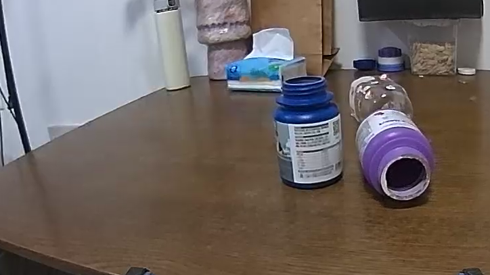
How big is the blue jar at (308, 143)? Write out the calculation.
Physical span ~ 10.5 cm
Edges: (304, 76), (311, 188)
Span in the image = sqrt((311 - 304)**2 + (188 - 76)**2) = 112 px
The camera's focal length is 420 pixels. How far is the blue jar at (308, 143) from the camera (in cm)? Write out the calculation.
Distance = focal length * physical span / span in the image = 420 * 10.5 / 112 = 39.4 cm
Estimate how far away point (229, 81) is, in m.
0.832
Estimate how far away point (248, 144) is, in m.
0.536
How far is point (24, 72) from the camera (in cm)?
136.6
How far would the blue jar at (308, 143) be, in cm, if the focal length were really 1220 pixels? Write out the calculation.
Distance = focal length * physical span / span in the image = 1220 * 10.5 / 112 = 114.4 cm
